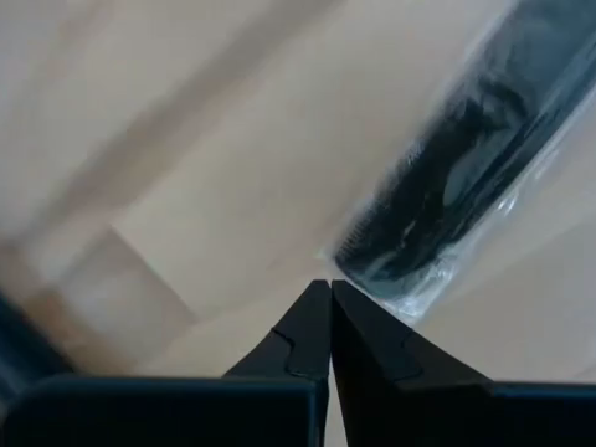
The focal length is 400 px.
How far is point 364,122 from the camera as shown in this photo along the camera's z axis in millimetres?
123

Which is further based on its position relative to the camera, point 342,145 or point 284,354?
point 342,145

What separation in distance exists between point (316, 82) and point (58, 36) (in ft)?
0.272

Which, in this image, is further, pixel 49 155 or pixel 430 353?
pixel 49 155

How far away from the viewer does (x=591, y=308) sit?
131 millimetres

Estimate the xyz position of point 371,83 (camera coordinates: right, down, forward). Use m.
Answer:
(0.022, -0.041, 0.120)

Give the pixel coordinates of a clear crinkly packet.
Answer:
[482, 157]

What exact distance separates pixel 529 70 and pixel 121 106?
0.406 ft

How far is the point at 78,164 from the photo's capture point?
0.448 ft

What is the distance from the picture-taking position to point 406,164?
0.125 metres

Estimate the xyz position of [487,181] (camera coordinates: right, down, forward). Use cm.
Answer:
(5.8, -1.3, 12.4)

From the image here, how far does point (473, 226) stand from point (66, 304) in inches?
5.94

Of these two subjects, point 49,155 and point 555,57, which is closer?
point 555,57

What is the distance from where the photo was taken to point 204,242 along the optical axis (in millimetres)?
140

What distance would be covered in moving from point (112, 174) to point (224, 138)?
42 mm

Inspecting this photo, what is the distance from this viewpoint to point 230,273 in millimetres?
142

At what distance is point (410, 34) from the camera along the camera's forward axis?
4.52 inches

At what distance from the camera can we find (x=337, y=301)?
3.51 inches
